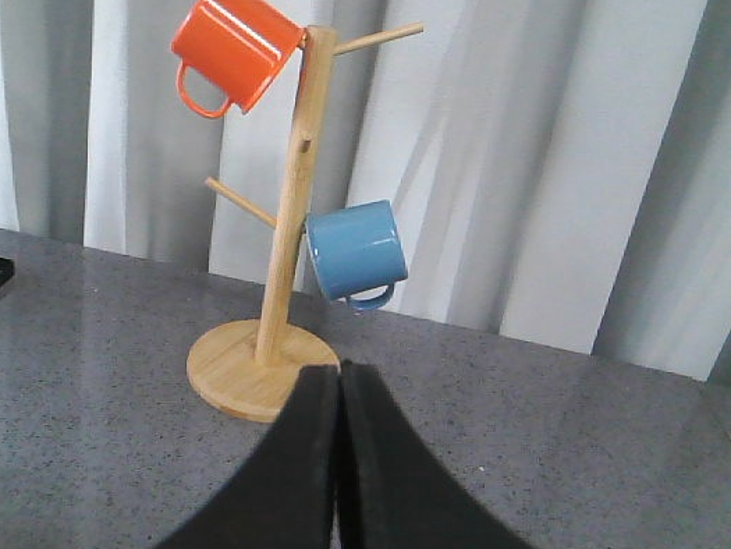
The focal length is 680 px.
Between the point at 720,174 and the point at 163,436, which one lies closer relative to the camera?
the point at 163,436

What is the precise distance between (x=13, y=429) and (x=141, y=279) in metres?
0.23

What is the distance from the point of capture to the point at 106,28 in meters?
0.61

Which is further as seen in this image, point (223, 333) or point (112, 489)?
point (223, 333)

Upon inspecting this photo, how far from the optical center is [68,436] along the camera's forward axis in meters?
0.48

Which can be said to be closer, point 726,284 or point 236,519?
point 236,519

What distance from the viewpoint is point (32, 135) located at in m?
0.68

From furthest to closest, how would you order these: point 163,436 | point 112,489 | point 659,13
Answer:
point 659,13 → point 163,436 → point 112,489

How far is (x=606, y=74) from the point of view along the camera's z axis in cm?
58.0

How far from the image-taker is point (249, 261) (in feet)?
2.33

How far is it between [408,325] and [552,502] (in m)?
0.23

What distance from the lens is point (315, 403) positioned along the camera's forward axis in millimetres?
98

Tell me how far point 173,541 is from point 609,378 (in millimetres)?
666

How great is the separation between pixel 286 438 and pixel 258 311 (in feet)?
1.91

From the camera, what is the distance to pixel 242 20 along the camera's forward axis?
1.453 feet

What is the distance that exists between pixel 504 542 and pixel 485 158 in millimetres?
585

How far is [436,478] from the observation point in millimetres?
80

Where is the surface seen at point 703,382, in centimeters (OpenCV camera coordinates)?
(34.1, 10.8, 70.9)

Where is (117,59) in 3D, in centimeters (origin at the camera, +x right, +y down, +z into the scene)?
(-22.8, -19.8, 61.9)

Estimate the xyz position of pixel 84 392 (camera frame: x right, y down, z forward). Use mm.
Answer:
(-213, 89, 518)

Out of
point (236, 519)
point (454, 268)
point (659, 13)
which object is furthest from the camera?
point (454, 268)

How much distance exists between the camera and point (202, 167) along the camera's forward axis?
27.18 inches

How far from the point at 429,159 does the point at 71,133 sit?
0.36m
